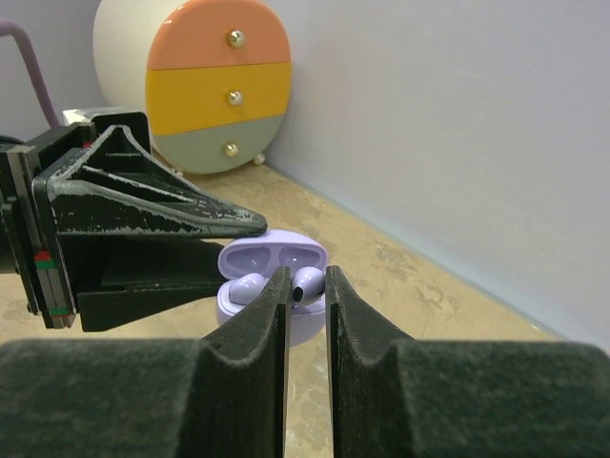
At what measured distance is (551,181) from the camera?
428 mm

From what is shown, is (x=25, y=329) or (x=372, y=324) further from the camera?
(x=25, y=329)

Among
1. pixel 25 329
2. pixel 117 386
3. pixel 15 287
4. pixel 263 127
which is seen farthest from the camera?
pixel 263 127

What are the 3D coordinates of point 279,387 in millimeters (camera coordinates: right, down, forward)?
(-8, 41, 100)

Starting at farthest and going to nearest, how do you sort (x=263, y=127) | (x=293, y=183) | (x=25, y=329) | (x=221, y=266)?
1. (x=293, y=183)
2. (x=263, y=127)
3. (x=25, y=329)
4. (x=221, y=266)

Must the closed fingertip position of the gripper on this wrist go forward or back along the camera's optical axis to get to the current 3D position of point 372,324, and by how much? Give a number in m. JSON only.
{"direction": "back", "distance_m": 0.062}

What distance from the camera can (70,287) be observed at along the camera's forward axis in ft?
0.493

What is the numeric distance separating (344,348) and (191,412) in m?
0.042

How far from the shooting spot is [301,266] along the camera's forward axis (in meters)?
0.168

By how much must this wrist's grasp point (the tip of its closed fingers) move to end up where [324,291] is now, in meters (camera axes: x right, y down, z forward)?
(0.006, 0.007, 0.001)

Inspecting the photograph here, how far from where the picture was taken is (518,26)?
39.3cm

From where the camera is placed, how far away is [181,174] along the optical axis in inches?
21.29

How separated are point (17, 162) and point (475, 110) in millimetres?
458

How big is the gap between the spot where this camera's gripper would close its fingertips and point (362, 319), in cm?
6.0

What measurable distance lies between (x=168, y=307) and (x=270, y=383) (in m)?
0.101

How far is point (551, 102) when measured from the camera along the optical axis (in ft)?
1.309

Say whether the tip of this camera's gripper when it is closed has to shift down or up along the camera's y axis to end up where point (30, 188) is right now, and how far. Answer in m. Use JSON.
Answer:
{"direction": "up", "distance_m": 0.033}

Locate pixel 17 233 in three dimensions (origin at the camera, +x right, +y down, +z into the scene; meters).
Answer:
(-0.108, 0.000, 0.136)

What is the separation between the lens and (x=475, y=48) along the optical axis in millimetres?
426

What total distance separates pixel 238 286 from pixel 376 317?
72mm

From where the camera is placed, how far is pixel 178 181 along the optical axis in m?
0.182

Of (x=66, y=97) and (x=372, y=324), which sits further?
(x=66, y=97)

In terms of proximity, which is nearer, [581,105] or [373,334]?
[373,334]

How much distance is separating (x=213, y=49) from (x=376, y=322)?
46.4cm

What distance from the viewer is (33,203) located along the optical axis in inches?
5.41

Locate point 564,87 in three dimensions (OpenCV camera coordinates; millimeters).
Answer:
(265, -153, 386)

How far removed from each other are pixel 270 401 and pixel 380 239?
48.2 centimetres
